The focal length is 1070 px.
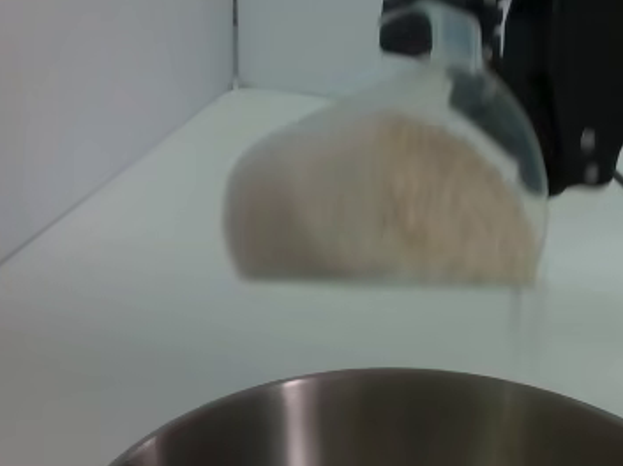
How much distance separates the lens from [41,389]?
0.516 metres

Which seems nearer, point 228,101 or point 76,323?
point 76,323

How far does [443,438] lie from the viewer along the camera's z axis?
0.394 meters

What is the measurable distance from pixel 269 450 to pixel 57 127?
1.075 feet

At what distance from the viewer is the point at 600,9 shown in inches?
13.41

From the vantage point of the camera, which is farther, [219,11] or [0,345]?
[219,11]

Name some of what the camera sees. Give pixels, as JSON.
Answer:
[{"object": "rice", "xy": [382, 205]}]

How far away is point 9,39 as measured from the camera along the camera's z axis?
588 millimetres

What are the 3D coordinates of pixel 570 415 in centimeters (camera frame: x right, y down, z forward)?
(9.2, 6.5, 37.9)

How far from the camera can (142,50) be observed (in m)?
0.728

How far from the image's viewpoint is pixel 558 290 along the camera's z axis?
0.607 m

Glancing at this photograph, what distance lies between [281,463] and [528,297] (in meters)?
0.255

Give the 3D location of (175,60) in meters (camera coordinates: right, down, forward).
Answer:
(-0.097, -0.123, 0.777)

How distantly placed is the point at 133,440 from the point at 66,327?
104mm

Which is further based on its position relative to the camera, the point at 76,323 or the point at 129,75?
the point at 129,75

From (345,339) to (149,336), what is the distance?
0.102 m

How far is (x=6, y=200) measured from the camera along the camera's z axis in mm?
612

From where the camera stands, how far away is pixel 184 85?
0.800m
